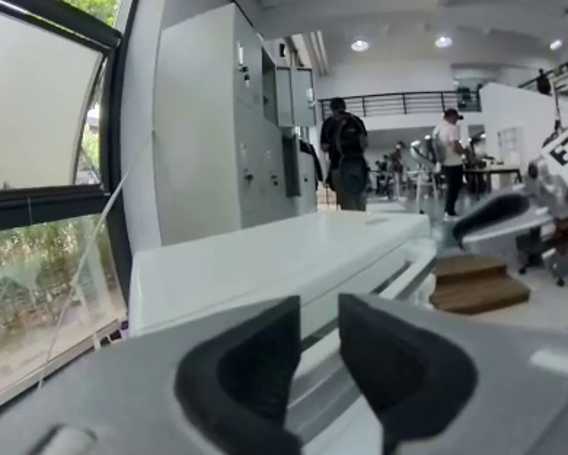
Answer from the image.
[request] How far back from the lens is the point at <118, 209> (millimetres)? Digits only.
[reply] 964
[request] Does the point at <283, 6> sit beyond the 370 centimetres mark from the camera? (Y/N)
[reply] N
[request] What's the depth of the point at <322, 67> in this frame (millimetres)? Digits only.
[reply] 5089
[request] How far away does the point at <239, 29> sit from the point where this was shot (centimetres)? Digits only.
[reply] 69
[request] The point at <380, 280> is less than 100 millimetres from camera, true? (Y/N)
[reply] N
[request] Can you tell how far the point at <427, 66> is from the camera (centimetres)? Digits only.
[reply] 419
